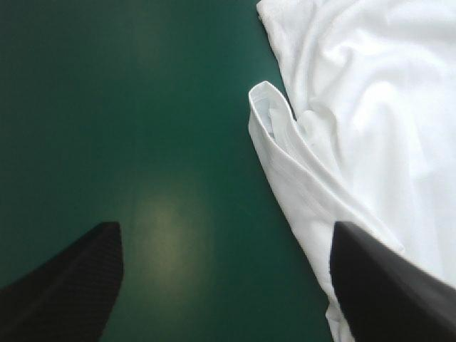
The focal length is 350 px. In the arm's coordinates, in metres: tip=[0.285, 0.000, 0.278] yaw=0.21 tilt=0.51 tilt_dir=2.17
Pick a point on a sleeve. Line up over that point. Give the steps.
Sleeve: at (274, 115)
Spot straight below the gripper: (274, 210)
Error right in the picture ≈ 0.006 m
Error up in the picture ≈ 0.084 m
Picture right, in the arm's axes = (cos(yaw), sin(yaw)) = (cos(0.21), sin(0.21)) = (0.978, 0.208)
Picture up, in the arm's axes = (-sin(yaw), cos(yaw)) = (-0.208, 0.978)
Move = error right * picture right + error up * picture up = 0.006 * (0.978, 0.208) + 0.084 * (-0.208, 0.978) = (-0.012, 0.083) m
Target = tip + move = (0.285, 0.000) + (-0.012, 0.083) = (0.273, 0.083) m
Distance to move = sqrt((-0.012)^2 + 0.083^2) = 0.084 m
Lined up to begin with (within 0.02 m)? 0.084 >= 0.02, so no
